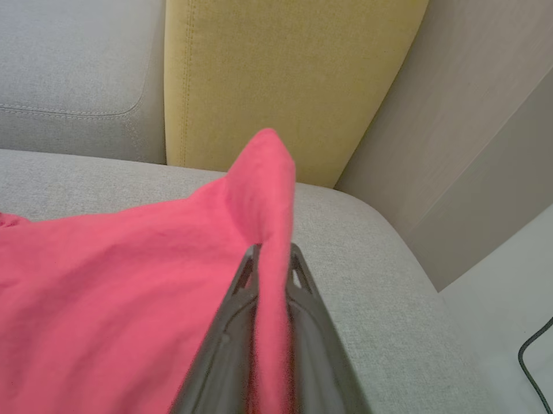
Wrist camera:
(1) Tell me which of the spot at <407, 140> and the spot at <473, 165> is more distant from the lens. Use a full sentence.
Solution: Of the spot at <407, 140> and the spot at <473, 165>, the one with the larger depth is the spot at <407, 140>.
(2) Tell me the distance from the viewpoint to the spot at <114, 128>. (in inches) Use a full sentence.
Solution: Looking through the camera, the spot at <114, 128> is about 16.7 inches away.
(3) Could you estimate how far the spot at <353, 318> is from the camera? (in inches) Use a full sentence.
Solution: Seen from the camera, the spot at <353, 318> lies at a depth of 9.2 inches.
